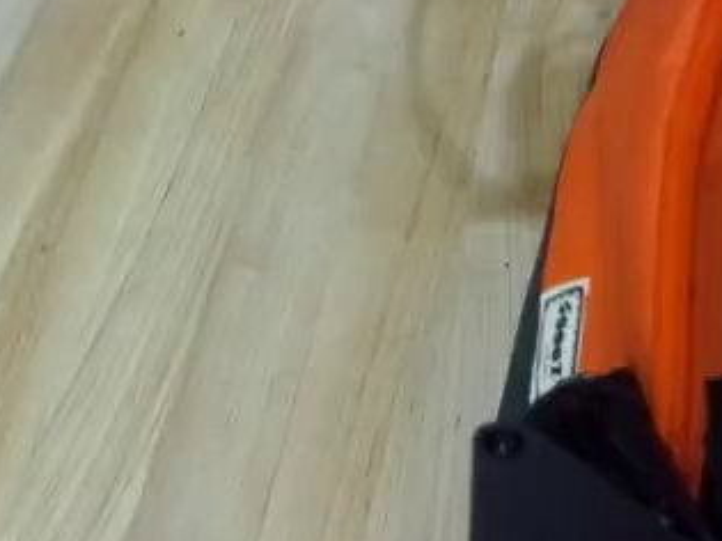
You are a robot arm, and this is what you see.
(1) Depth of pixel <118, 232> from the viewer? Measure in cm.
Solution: 35 cm
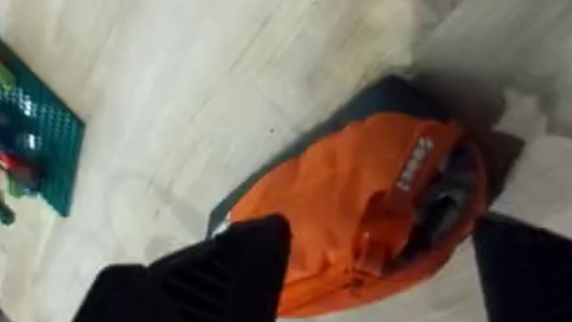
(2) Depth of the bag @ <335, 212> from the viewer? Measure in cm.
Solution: 22 cm
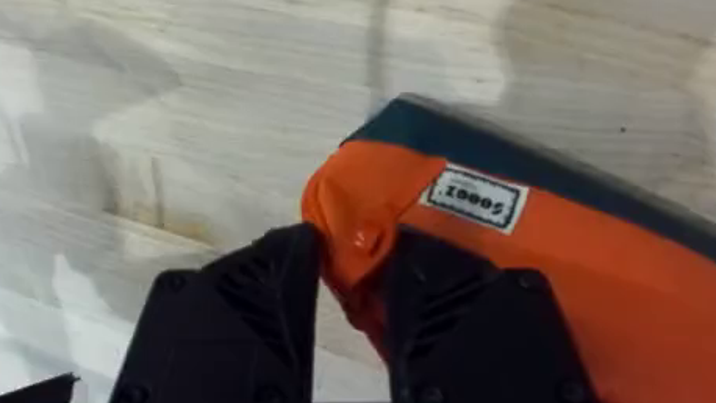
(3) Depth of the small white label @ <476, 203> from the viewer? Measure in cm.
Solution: 22 cm
